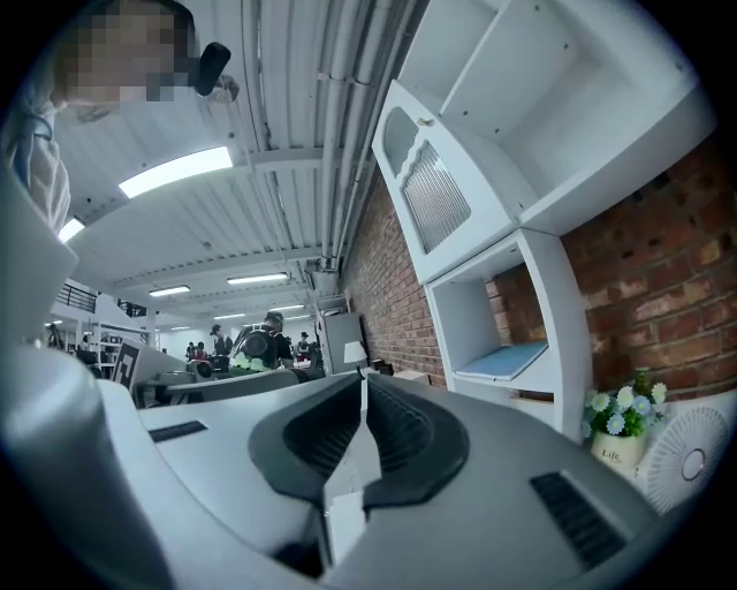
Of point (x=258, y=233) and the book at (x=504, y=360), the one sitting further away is point (x=258, y=233).
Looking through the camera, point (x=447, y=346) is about 0.42 meters away.
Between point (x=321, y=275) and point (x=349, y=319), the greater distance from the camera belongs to point (x=321, y=275).
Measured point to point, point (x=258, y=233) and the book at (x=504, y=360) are 3.01 meters apart.
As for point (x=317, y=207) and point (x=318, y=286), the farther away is point (x=318, y=286).
